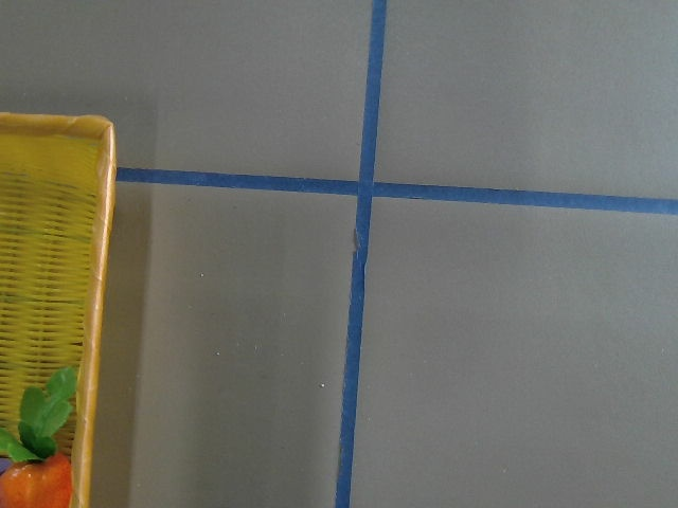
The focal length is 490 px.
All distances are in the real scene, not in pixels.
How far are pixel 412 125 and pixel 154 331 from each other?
23.6 cm

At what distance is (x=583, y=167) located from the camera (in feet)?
1.111

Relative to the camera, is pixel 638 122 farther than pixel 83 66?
No

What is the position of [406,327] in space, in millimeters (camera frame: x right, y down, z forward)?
(46, 53, 343)

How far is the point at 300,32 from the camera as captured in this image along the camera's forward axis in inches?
13.91

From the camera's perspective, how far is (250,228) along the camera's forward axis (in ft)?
1.151

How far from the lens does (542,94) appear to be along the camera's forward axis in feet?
1.121

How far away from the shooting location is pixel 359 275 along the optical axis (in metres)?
0.346

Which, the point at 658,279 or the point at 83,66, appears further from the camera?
the point at 83,66

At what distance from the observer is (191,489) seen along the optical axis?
34.8cm

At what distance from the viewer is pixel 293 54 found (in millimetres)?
353

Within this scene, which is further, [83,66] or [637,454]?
[83,66]

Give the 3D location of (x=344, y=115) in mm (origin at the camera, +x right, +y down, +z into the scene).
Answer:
(3, -98, 350)

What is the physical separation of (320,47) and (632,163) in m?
0.233

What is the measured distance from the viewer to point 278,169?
0.351 meters

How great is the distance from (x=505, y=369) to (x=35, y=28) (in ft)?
1.394

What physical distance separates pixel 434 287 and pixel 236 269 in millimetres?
141

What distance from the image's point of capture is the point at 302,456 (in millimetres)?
345

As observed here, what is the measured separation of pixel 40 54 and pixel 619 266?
0.445 metres

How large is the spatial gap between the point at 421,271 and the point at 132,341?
0.212 metres

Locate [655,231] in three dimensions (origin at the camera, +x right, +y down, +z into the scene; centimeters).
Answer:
(21.6, -1.5, 33.5)
